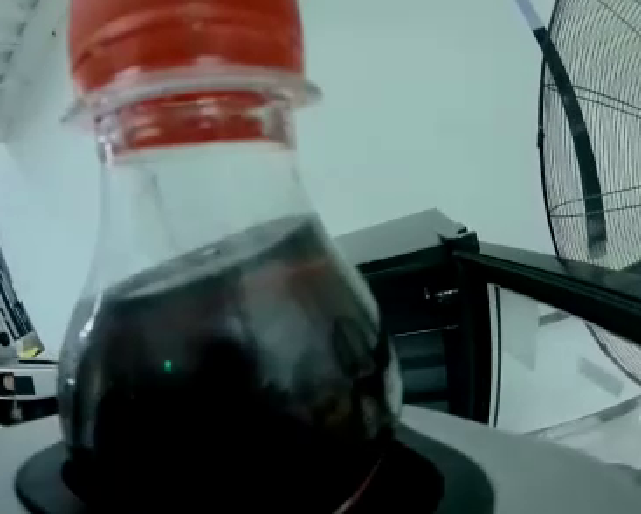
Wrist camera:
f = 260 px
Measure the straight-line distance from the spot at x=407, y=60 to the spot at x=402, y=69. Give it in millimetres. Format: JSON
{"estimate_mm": 37}
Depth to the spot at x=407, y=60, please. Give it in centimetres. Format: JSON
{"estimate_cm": 81.0}
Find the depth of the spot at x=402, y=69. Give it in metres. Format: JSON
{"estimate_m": 0.823}
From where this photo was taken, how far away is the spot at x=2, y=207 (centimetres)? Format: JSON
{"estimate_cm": 128.8}
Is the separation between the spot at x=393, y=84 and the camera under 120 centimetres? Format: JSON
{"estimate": true}
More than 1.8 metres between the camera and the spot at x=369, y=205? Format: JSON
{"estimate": false}
